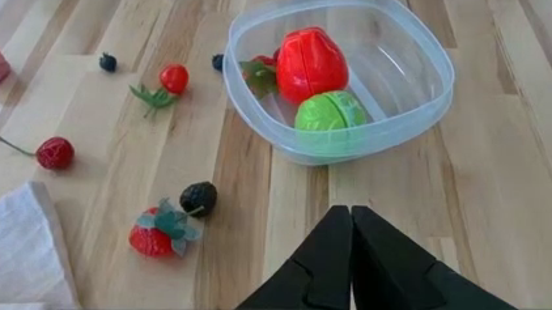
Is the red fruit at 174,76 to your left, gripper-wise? Yes.
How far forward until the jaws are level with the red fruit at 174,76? 267 mm.
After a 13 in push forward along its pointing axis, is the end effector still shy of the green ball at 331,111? No.
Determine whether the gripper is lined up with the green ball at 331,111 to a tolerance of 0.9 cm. No.
